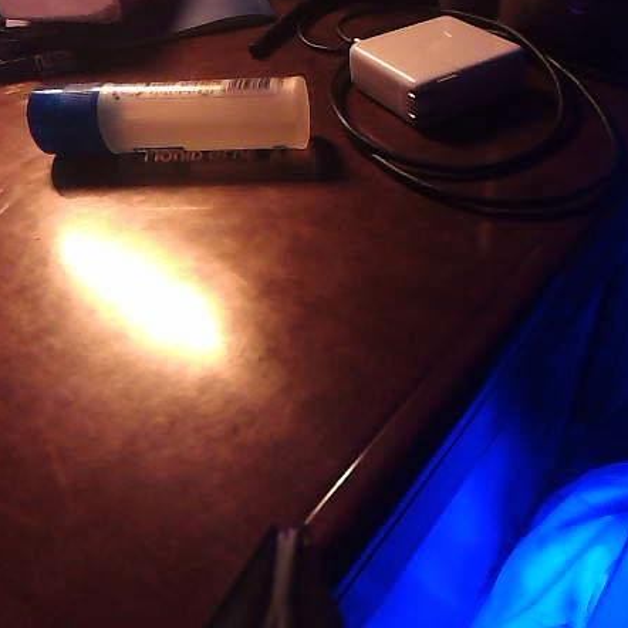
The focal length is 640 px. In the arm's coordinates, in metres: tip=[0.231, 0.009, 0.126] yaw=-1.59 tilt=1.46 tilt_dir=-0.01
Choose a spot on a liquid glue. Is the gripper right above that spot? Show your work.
Liquid glue: at (169, 115)
Where the gripper would land: below the picture
Gap right in the picture ≈ -0.096 m
Gap up in the picture ≈ 0.271 m
Picture right, in the arm's axes = (cos(yaw), sin(yaw)) = (cos(-1.59), sin(-1.59)) = (-0.019, -1.000)
Picture up, in the arm's axes = (-sin(yaw), cos(yaw)) = (1.000, -0.019)
Move = gap right × picture right + gap up × picture up = -0.096 × (-0.019, -1.000) + 0.271 × (1.000, -0.019) = (0.273, 0.091) m
New position = tip + move = (0.231, 0.009) + (0.273, 0.091) = (0.504, 0.100) m
Distance to move = √(0.273² + 0.091²) = 0.288 m
Lined up (within 0.02 m)? 0.288 ≥ 0.02, so no
